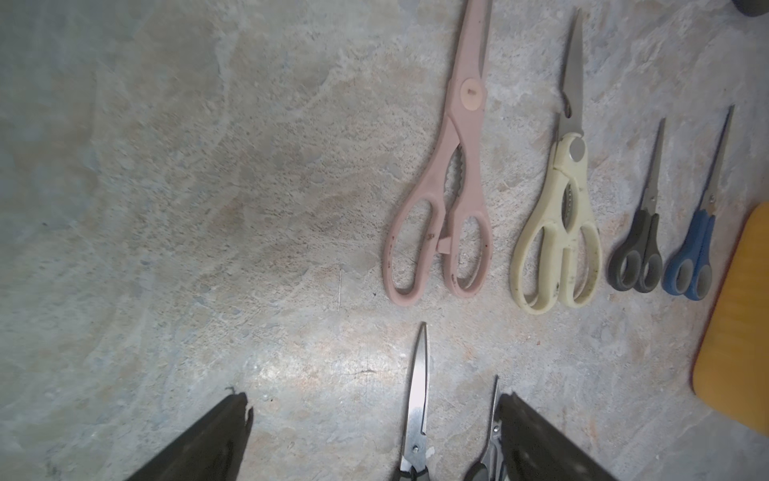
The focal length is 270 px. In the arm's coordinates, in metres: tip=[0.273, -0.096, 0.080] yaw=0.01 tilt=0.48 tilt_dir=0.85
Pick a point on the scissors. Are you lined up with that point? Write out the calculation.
Scissors: pixel (463, 109)
Where the gripper would land: (336, 329)
Offset right in the image ≈ 0.074 m
Offset up in the image ≈ 0.120 m
Image right, in the arm's axes = (cos(yaw), sin(yaw)) = (cos(0.01), sin(0.01)) = (1.000, 0.010)
Image up, in the arm's axes = (-sin(yaw), cos(yaw)) = (-0.010, 1.000)
Move = offset right × image right + offset up × image up = 0.074 × (1.000, 0.010) + 0.120 × (-0.010, 1.000) = (0.073, 0.121) m
Goal = tip + move = (0.273, -0.096) + (0.073, 0.121) = (0.346, 0.025) m
Length of the move = √(0.073² + 0.121²) = 0.141 m
Lined up (within 0.02 m)? 0.141 ≥ 0.02, so no
